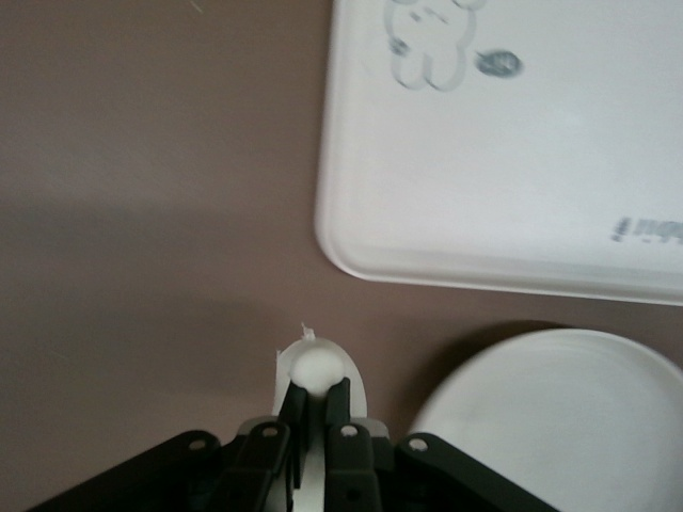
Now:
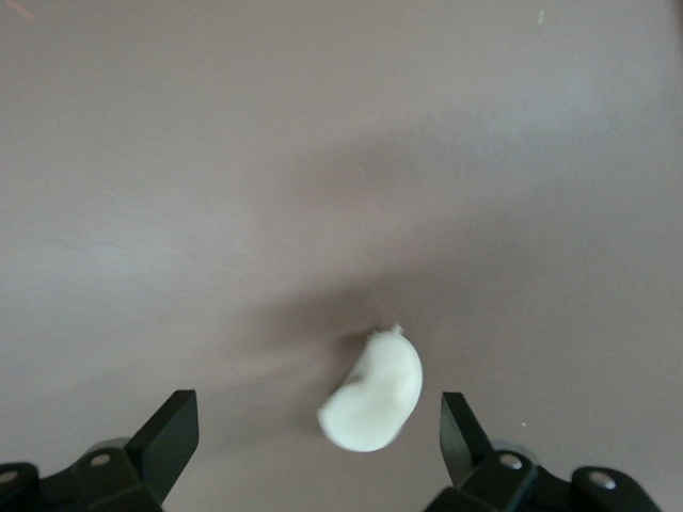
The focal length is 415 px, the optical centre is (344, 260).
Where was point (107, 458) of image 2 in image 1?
on the gripper
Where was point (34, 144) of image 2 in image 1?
out of view
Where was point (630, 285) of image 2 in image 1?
[196, 284]
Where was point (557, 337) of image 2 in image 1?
[111, 300]
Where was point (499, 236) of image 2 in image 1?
[89, 184]
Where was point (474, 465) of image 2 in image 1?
on the gripper
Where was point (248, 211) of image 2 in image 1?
out of view
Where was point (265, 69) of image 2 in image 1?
out of view
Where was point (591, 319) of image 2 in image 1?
[149, 298]
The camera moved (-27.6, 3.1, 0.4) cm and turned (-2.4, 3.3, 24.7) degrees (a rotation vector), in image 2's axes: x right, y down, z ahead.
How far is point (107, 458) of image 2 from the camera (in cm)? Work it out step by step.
Match in image 1: it moves with the camera, so can't triangulate
Depth by eye ≈ 10.6 cm
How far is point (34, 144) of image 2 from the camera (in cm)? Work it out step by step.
Match in image 1: out of view, so can't triangulate
Depth by eye ≈ 21.5 cm
